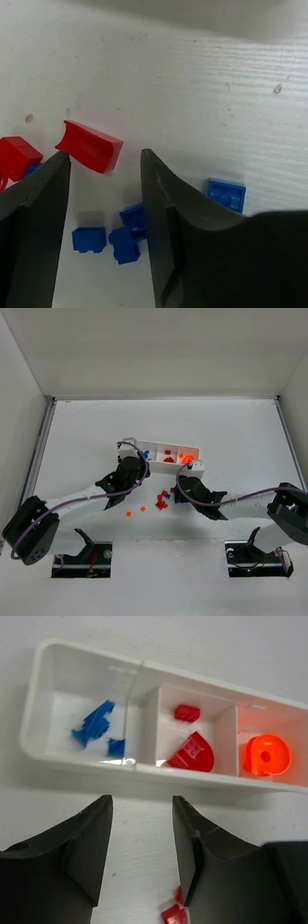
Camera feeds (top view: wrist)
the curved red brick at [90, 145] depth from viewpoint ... 6.4 inches
